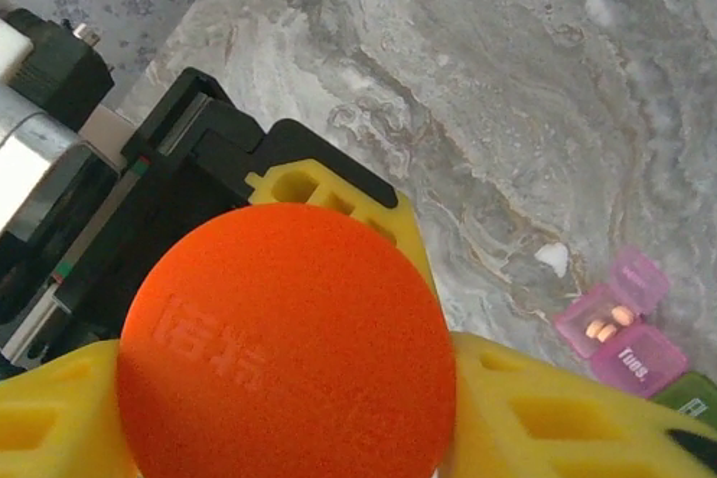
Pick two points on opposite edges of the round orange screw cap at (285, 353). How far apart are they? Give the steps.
Real size: about 4.7 cm
Edge pixels: (120, 353), (452, 353)
Size in pixels = 452 - 120 = 332 px
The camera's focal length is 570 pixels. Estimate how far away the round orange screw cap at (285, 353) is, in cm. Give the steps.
Distance = focal length * real size / size in pixels = 570 * 4.7 / 332 = 8.1 cm
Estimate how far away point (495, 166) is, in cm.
40.0
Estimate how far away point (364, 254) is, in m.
0.08
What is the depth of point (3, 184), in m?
0.09
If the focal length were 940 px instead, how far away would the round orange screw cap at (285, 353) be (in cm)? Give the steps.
Distance = focal length * real size / size in pixels = 940 * 4.7 / 332 = 13.3 cm
